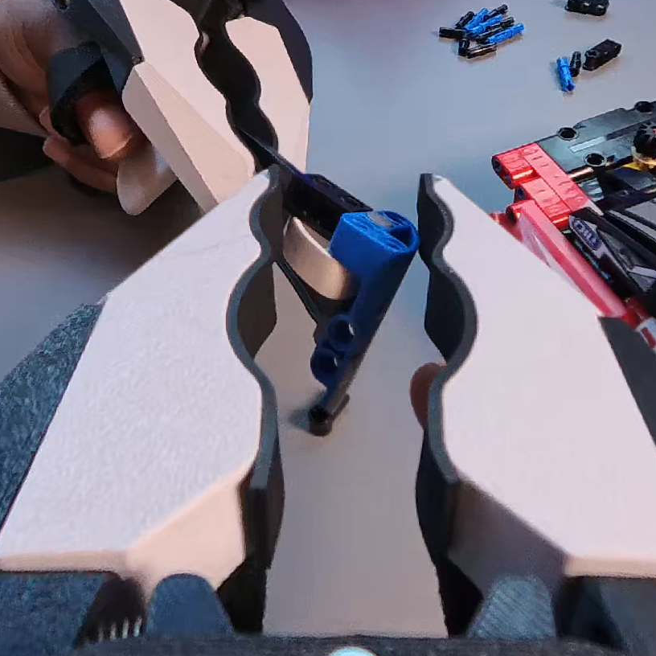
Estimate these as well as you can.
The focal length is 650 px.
[request] Can you tell if pixel x=375, y=227 is closer to the camera than pixel x=638, y=26?
[reply] Yes.
[request] Which has the larger depth value, pixel x=357, y=312 or pixel x=592, y=125? Answer in a sentence.
[reply] For pixel x=357, y=312 versus pixel x=592, y=125, the deeper object is pixel x=592, y=125.
[request] Verify: pixel x=579, y=211 has smaller depth from the camera than pixel x=474, y=351.
[reply] No.
[request] 670 millimeters: is pixel x=378, y=207 farther than that from the camera?
[reply] No.
